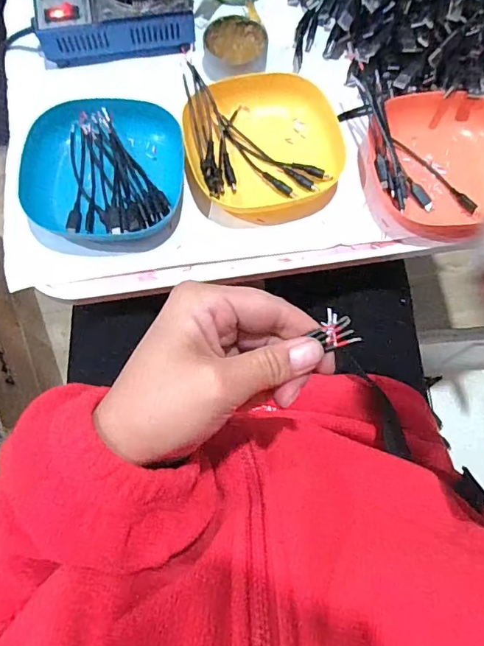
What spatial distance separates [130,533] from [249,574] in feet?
0.193

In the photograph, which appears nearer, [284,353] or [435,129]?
[284,353]

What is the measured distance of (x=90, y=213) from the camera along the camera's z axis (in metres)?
0.414

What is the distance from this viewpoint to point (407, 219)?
1.382 feet

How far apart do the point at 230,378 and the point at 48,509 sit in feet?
0.323

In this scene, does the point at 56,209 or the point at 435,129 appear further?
the point at 435,129

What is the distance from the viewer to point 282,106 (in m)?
0.459

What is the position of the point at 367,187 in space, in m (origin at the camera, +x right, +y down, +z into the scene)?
(0.117, -0.126, 0.438)

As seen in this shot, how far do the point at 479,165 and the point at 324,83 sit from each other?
0.174 meters

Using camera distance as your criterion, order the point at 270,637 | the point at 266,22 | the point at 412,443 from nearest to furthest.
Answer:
the point at 270,637 → the point at 412,443 → the point at 266,22

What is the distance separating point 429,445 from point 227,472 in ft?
0.697

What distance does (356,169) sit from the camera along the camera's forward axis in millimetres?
446

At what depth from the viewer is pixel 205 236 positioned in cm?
42.1

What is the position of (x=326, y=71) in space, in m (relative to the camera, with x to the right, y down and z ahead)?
(0.087, -0.259, 0.488)

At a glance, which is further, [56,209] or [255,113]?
[255,113]

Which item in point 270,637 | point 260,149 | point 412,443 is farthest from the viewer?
point 260,149

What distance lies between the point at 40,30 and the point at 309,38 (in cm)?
26.6

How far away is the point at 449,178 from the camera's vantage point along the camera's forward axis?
44.3 centimetres

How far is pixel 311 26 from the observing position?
0.497m

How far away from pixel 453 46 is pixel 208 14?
251 millimetres

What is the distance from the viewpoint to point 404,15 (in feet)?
1.502

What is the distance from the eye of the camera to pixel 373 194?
0.435 meters

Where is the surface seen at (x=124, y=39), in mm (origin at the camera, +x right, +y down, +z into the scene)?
(-115, -277, 466)
